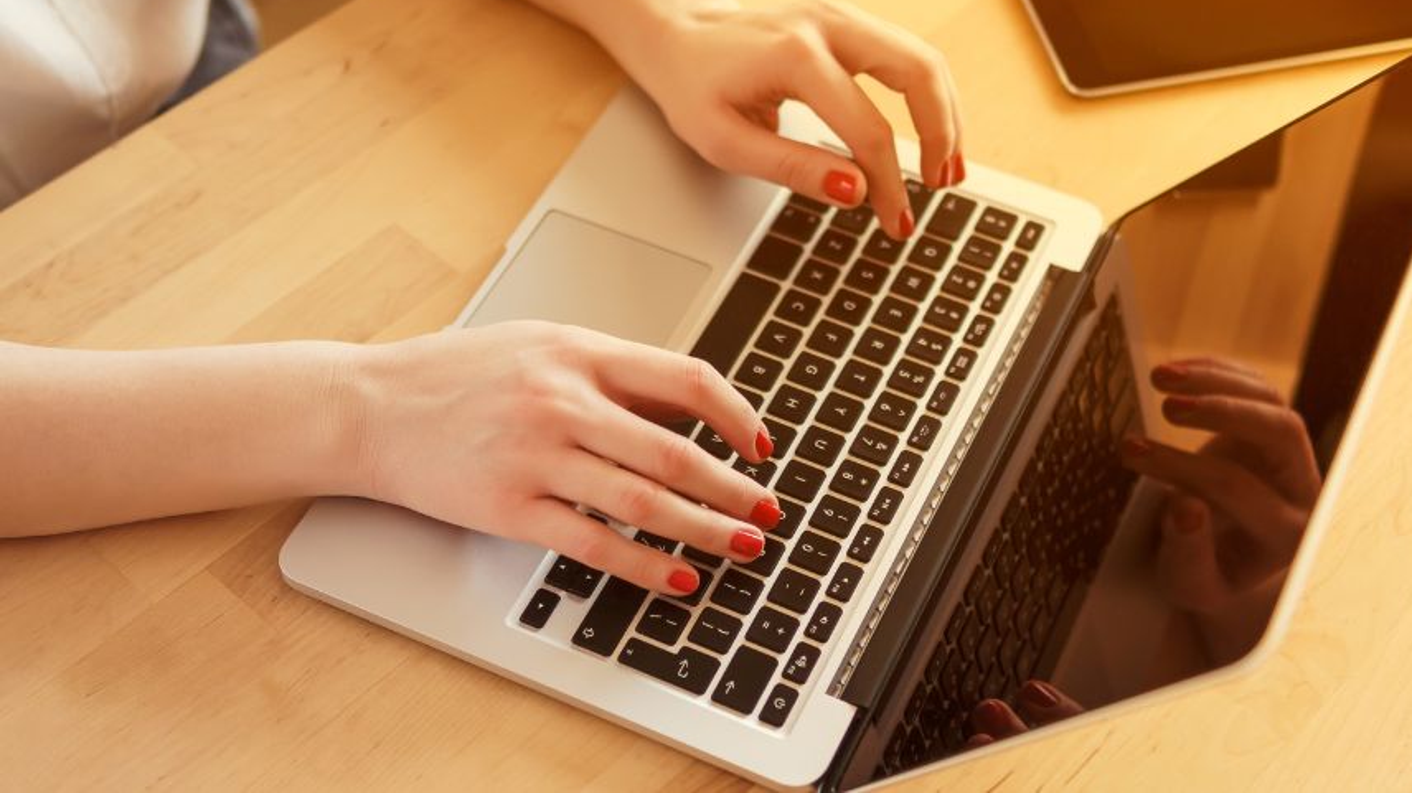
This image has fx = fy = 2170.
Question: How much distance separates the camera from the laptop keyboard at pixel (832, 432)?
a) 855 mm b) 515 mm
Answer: a) 855 mm

